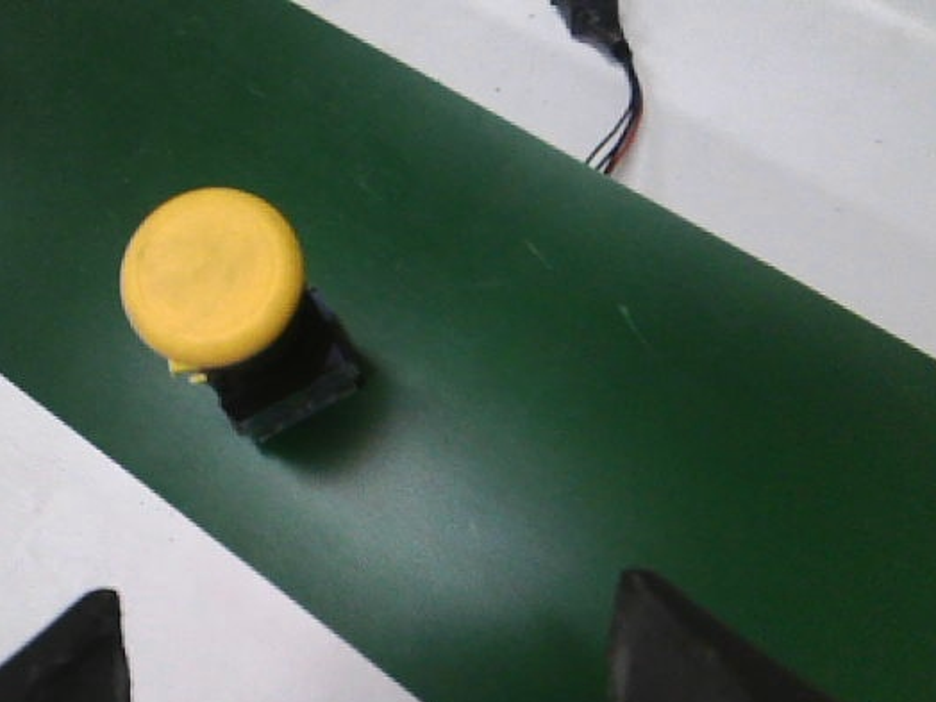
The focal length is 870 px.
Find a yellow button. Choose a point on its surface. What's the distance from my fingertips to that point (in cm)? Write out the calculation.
Where the fingertips would meet: at (378, 647), depth ≈ 11.7 cm
Yellow button: at (215, 263), depth ≈ 16.9 cm
Ahead = object depth - fingertip depth = 16.9 - 11.7 = 5.2 cm
Right of the fingertips ≈ -3.1 cm
Down from the fingertips ≈ -6.0 cm
Total distance = √(ahead² + right² + down²) = √(5.2² + (-3.1)² + (-6.0)²) = 8.5 cm
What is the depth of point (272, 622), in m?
0.291
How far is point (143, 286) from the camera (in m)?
0.169
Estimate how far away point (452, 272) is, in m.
0.246
